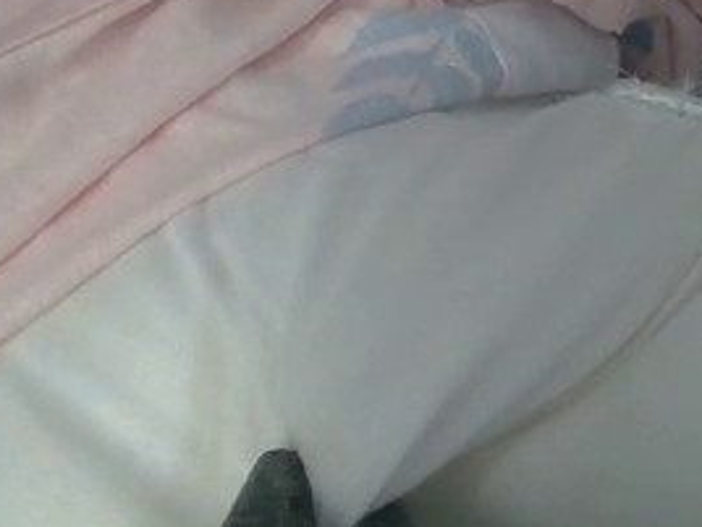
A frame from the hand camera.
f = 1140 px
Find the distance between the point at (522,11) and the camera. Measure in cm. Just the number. 19.4
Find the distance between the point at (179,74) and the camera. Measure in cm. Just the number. 17.8
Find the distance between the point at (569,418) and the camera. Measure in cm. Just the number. 14.5
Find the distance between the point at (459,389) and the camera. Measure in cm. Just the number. 14.1
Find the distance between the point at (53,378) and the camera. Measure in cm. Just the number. 17.0
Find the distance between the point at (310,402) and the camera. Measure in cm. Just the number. 14.6
